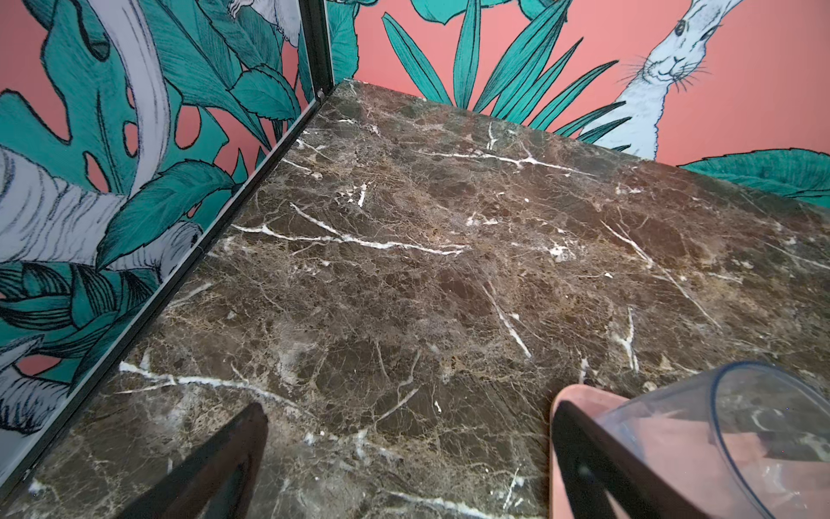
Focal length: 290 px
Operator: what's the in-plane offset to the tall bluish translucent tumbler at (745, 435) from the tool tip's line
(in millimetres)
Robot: 220 millimeters right, 96 millimeters down
